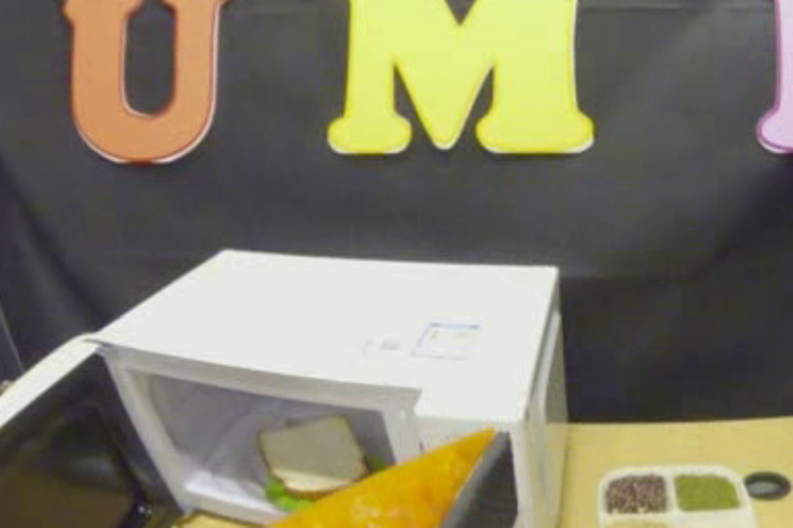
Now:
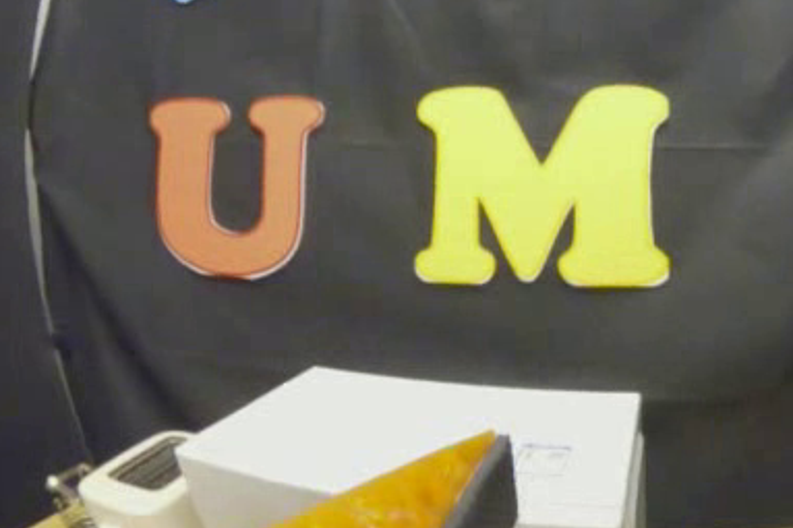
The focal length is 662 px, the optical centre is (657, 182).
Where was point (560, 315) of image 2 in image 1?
[477, 184]
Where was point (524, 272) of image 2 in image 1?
[441, 139]
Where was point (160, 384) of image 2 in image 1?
[78, 280]
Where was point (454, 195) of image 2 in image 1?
[368, 60]
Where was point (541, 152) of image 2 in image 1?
[459, 12]
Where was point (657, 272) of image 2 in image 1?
[580, 137]
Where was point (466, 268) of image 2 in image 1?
[381, 136]
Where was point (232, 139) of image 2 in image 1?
[145, 19]
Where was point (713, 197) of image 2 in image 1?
[640, 58]
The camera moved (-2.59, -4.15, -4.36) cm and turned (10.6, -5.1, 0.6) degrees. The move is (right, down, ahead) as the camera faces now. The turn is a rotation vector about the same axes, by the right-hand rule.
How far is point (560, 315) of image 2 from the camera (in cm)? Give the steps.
In image 1: (477, 184)
Lens distortion: too large to triangulate
Depth ≈ 91.6 cm
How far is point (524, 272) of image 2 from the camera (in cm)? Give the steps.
In image 1: (441, 139)
Lens distortion: too large to triangulate
Depth ≈ 91.9 cm
